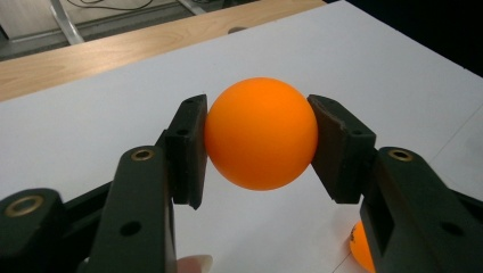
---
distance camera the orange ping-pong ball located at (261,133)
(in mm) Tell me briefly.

Around 90 mm.

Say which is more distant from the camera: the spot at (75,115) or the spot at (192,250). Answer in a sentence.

It's the spot at (75,115).

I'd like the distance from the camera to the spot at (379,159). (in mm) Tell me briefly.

75 mm from the camera.

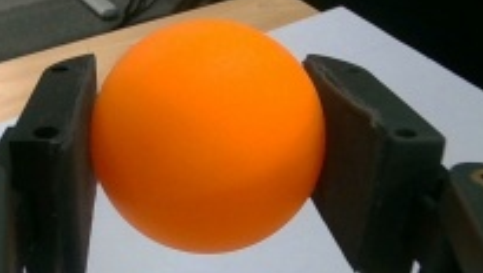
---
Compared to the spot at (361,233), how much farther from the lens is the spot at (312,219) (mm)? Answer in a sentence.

That's about 291 mm.

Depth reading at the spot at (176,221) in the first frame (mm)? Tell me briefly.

Around 192 mm.

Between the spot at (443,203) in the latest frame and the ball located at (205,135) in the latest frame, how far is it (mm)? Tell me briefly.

approx 39 mm

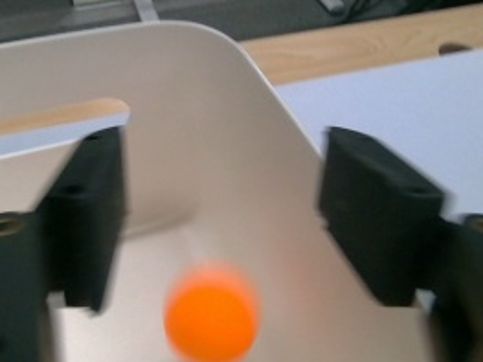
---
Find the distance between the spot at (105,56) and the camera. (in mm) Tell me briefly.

About 178 mm.

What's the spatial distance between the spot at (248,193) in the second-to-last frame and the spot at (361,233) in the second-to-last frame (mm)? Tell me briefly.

20 mm or so.

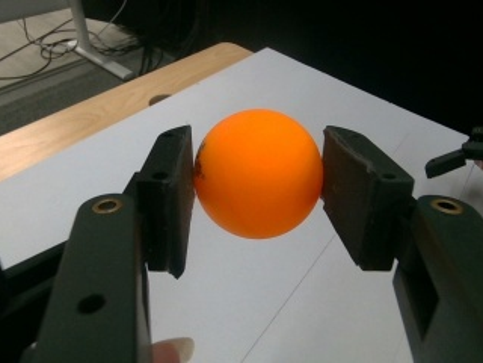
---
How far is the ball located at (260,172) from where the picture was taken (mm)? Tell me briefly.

104 mm or so.

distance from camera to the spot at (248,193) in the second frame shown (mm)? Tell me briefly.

94 mm.

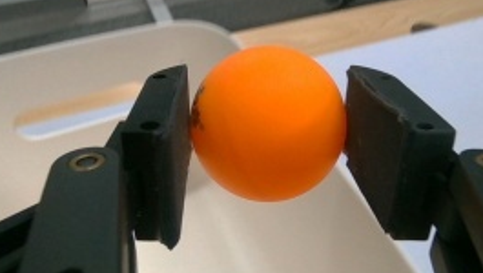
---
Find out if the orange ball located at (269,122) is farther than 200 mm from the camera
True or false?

false

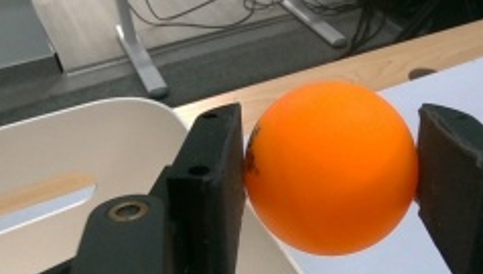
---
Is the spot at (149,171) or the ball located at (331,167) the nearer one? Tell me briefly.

Closer: the ball located at (331,167)

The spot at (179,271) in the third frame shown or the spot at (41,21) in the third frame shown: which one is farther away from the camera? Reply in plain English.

Looks like the spot at (41,21) in the third frame shown.

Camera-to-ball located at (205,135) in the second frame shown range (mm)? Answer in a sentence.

I'd say 90 mm.

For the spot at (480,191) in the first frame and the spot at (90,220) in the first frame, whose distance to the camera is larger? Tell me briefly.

Probably the spot at (480,191) in the first frame.

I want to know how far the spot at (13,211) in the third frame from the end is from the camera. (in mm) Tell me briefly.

315 mm from the camera.

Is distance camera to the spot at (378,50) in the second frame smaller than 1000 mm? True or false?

true

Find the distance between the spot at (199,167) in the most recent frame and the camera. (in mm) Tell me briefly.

Roughly 87 mm.

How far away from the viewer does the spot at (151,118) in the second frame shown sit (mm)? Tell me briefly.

Roughly 91 mm.

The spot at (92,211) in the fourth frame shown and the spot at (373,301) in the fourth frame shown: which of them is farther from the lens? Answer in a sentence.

I think the spot at (373,301) in the fourth frame shown.

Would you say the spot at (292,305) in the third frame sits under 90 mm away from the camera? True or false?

false

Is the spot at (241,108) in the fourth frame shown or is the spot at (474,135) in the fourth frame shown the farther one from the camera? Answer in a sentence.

The spot at (241,108) in the fourth frame shown is deeper.

